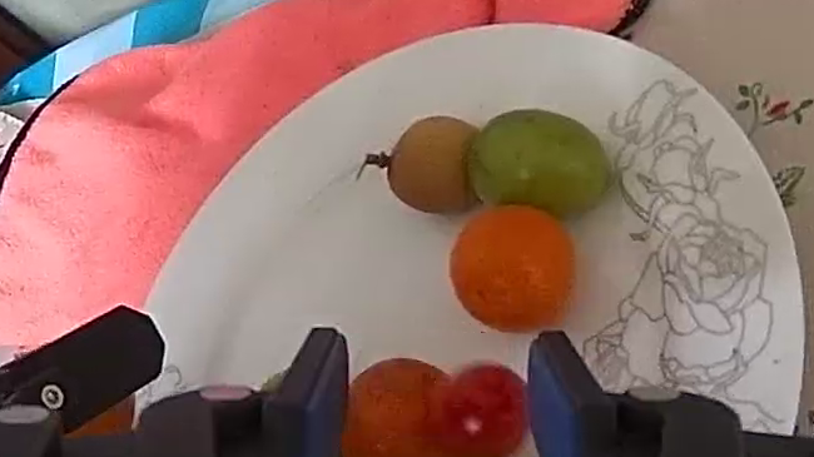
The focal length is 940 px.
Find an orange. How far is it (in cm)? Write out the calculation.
Position in the image: (515, 254)
Opposite edges: (512, 205), (512, 331)
Apparent size = 331 - 205 = 126 px
Actual size ≈ 2.9 cm
Distance from the camera = focal length * actual size / apparent size = 940 * 2.9 / 126 = 21.6 cm
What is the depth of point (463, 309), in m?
0.239
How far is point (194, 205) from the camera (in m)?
0.306
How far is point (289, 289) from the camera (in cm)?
27.4
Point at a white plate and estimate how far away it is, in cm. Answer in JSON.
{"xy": [689, 294], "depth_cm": 19.9}
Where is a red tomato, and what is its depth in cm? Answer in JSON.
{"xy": [480, 407], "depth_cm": 19.4}
